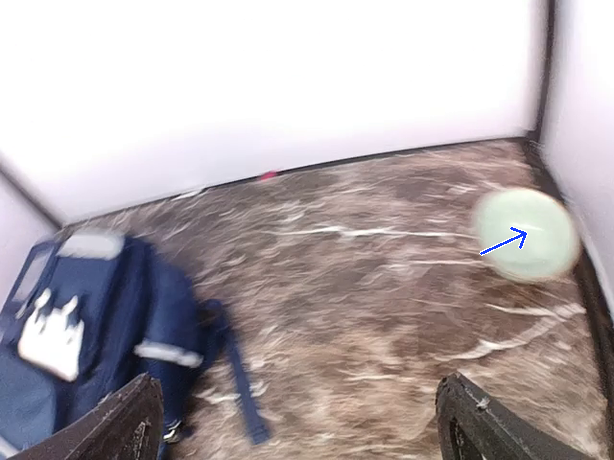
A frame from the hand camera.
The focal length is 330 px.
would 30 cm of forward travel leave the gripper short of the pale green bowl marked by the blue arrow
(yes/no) No.
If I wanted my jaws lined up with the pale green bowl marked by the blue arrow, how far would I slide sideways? Right: 26.2 cm.
